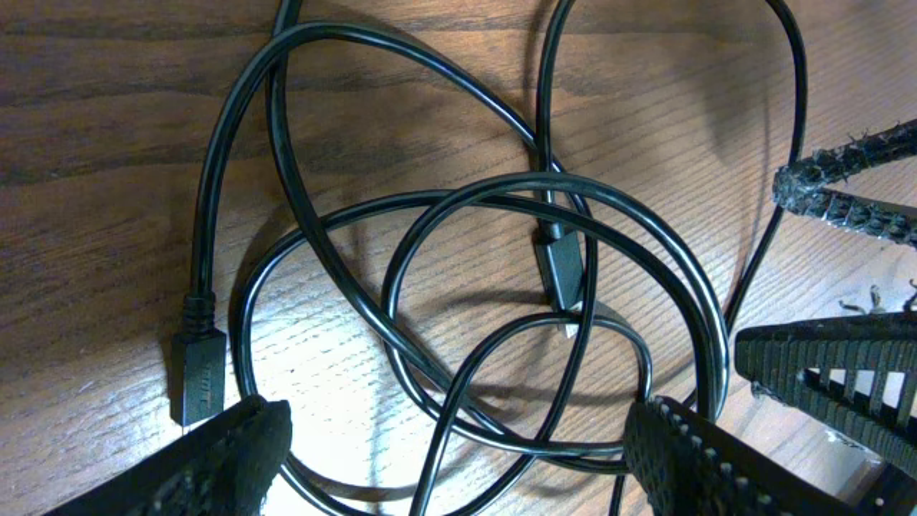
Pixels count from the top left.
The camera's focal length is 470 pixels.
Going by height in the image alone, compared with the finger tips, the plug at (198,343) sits higher.
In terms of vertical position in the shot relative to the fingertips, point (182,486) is further down.
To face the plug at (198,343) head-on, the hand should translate 6.0 cm left and 0.7 cm up.
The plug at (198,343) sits 10.7 cm from the camera.
